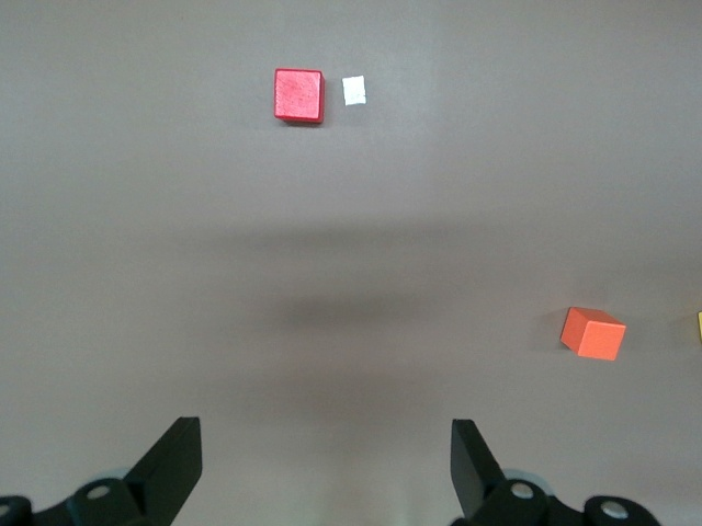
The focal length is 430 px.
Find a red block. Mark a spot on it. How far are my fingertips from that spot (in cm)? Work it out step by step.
Where the fingertips would meet: pixel (327, 428), depth ≈ 16.4 cm
Red block: pixel (298, 94), depth ≈ 44.2 cm
Forward = object depth − fingertip depth = 44.2 − 16.4 = 27.8 cm
Right of the fingertips ≈ -4.8 cm
Down from the fingertips ≈ -24.3 cm
Distance = √(forward² + right² + down²) = √(27.8² + (-4.8)² + (-24.3)²) = 37.2 cm
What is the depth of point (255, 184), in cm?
51.1
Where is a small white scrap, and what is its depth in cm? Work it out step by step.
Pixel: (354, 91)
Edges: (353, 77), (355, 104)
Span in pixels = √((355 − 353)² + (104 − 77)²) = 27 px
Actual span ≈ 3.0 cm
Distance from the camera = focal length × actual span ÷ span in pixels = 430 × 3.0 ÷ 27 = 47.8 cm
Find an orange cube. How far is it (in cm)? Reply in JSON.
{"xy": [592, 333], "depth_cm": 51.8}
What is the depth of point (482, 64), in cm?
47.9
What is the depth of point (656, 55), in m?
0.479
